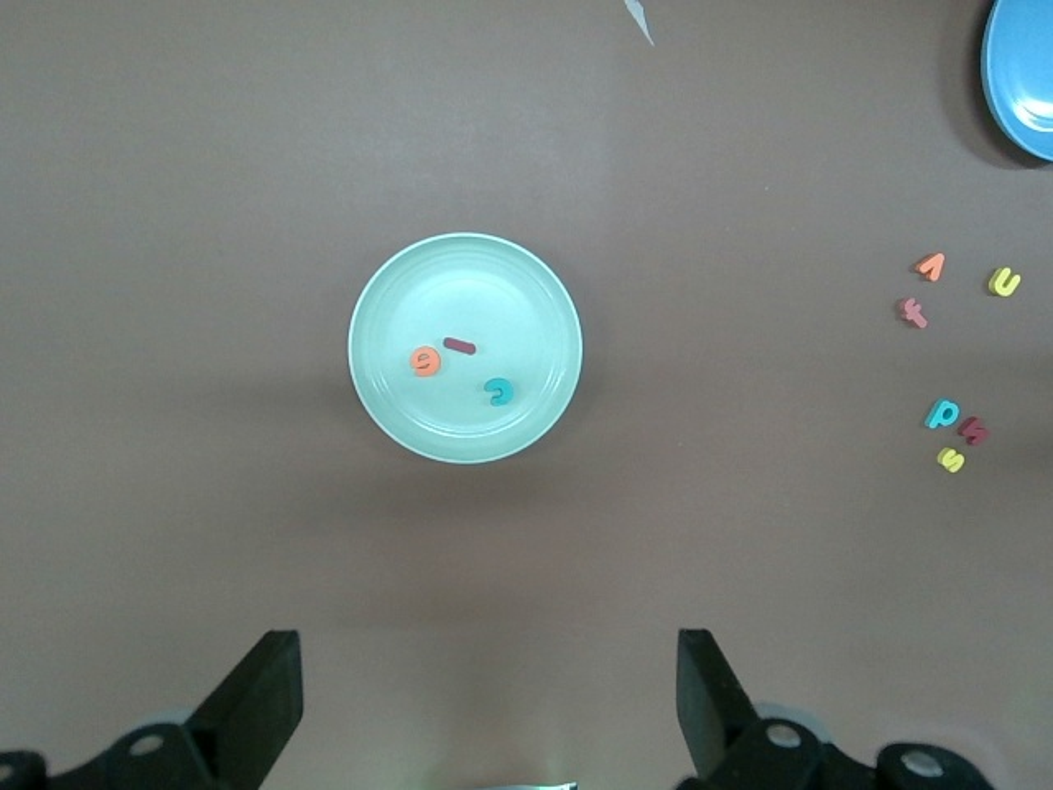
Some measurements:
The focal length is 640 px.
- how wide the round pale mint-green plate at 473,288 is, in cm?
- The round pale mint-green plate at 473,288: about 19.7 centimetres.
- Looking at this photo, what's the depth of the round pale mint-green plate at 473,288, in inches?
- The round pale mint-green plate at 473,288 sits about 21.6 inches away.
